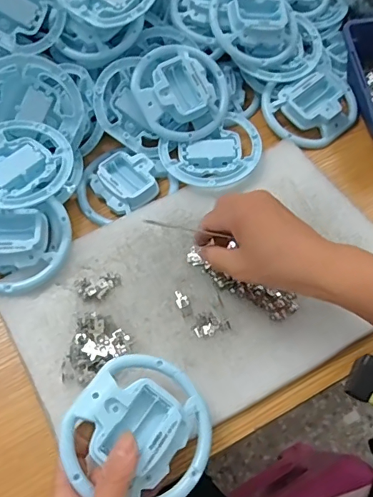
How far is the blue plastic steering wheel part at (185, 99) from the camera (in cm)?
48.5
